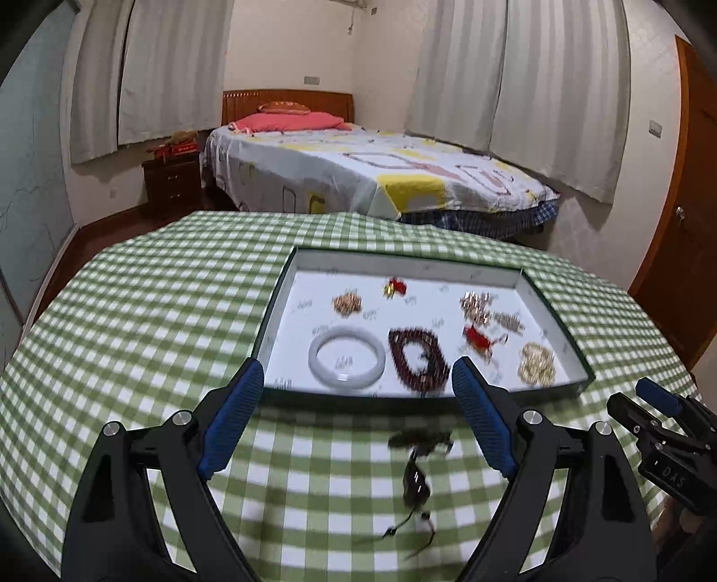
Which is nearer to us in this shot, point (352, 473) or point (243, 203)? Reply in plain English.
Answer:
Point (352, 473) is nearer.
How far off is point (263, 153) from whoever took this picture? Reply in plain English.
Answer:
Its depth is about 0.973 m.
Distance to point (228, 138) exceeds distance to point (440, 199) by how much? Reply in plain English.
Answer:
Looks like 0.759 m.
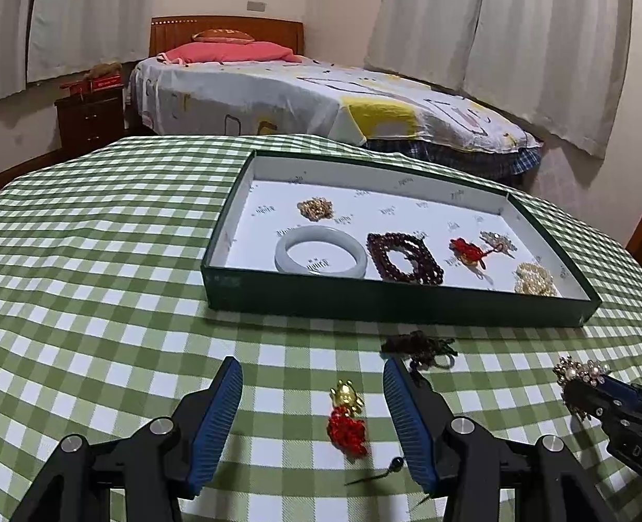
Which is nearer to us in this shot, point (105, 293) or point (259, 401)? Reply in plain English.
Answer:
Point (259, 401) is nearer.
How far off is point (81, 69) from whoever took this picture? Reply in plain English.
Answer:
Its depth is about 1.389 m.
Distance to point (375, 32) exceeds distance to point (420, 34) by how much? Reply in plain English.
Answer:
Looks like 0.249 m.
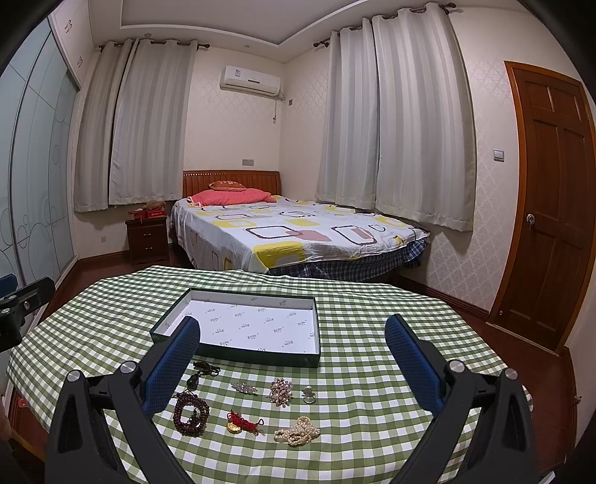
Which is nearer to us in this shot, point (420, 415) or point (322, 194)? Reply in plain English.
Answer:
Point (420, 415) is nearer.
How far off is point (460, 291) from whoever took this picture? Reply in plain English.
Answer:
Its depth is about 1.382 m.
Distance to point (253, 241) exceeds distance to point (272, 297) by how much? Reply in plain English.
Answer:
Looks like 0.338 m.
